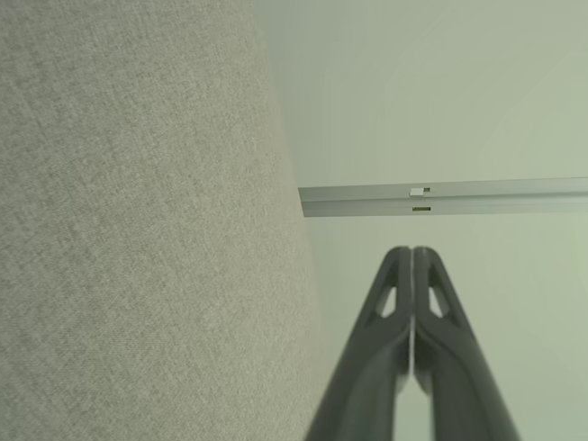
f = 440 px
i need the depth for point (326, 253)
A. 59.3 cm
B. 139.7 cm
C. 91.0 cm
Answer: C
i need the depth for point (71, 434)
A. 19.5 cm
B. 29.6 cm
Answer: A
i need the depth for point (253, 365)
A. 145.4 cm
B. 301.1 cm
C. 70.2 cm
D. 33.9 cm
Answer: D
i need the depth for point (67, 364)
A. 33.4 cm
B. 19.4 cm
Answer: B
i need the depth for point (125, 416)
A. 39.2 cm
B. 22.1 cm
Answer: B
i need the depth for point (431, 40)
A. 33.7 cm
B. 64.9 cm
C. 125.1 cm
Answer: B
